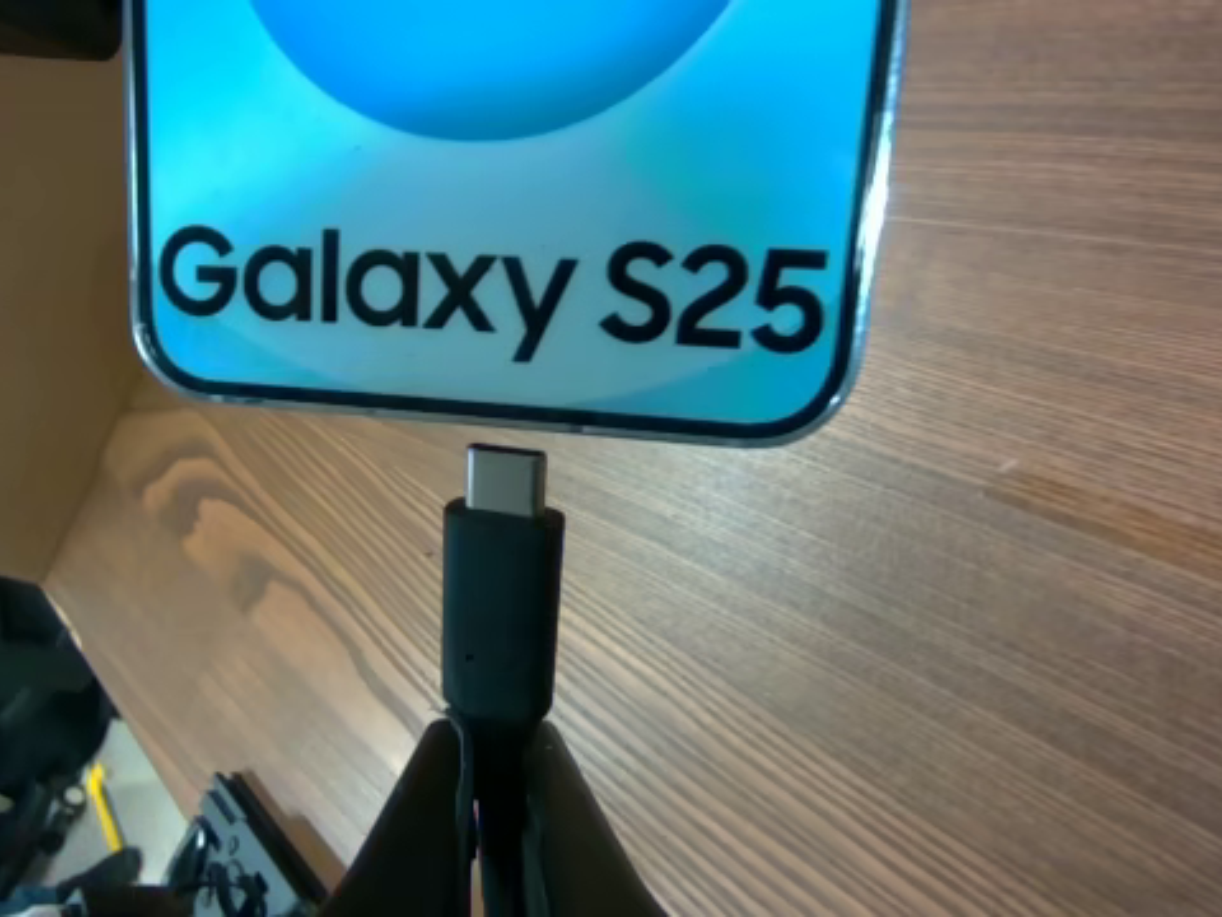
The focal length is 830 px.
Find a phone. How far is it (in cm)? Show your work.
Pixel: (507, 212)
Opposite edges: (133, 222), (882, 222)
Size in the image = 882 - 133 = 749 px
Real size ≈ 6.2 cm
Depth = focal length × real size / size in the image = 830 × 6.2 / 749 = 6.9 cm
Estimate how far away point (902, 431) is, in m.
0.36
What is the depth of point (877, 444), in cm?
36.1
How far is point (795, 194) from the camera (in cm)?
6.4
